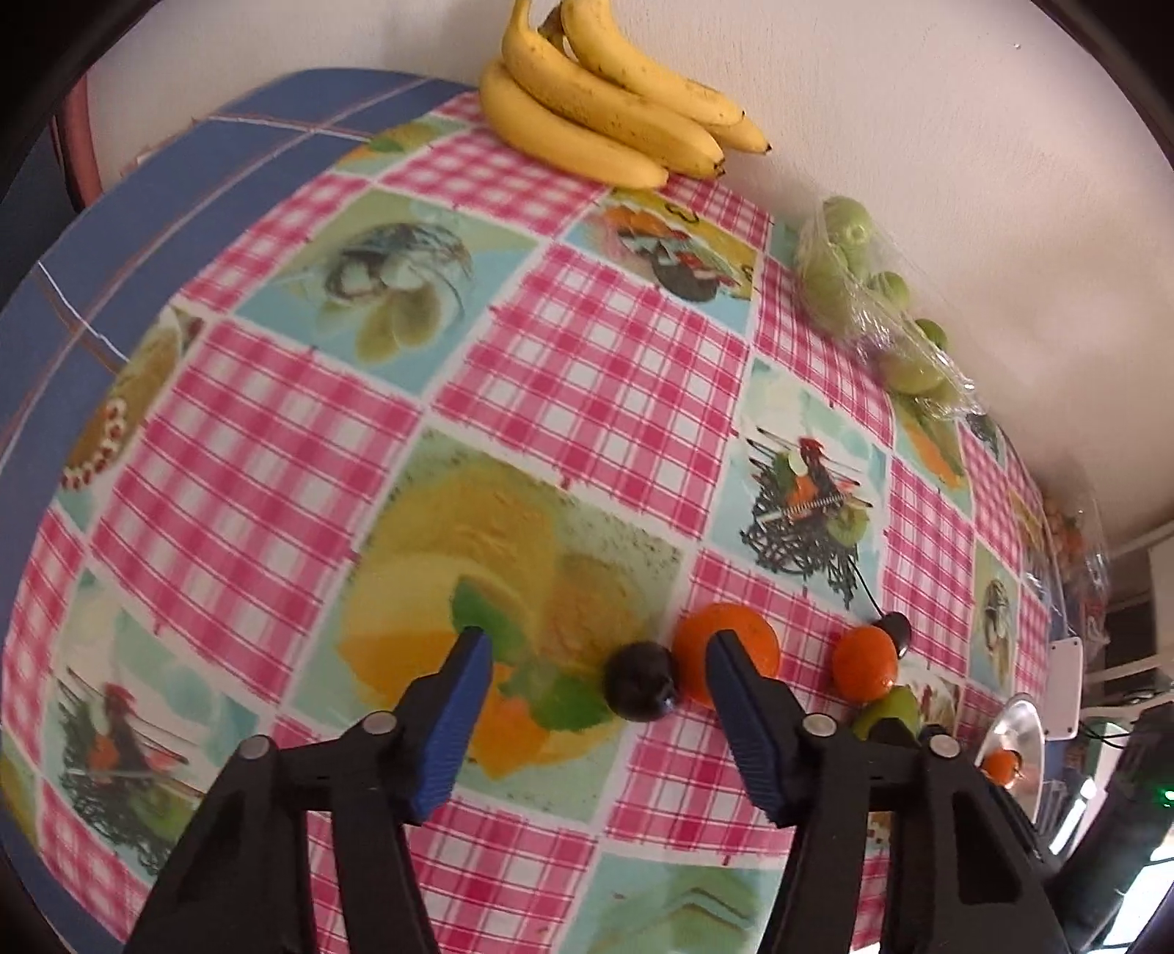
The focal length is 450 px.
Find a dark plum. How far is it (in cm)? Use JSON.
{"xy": [638, 682], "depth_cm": 13.4}
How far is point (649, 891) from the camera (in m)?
0.13
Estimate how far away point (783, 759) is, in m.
0.07
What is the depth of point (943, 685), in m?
0.21
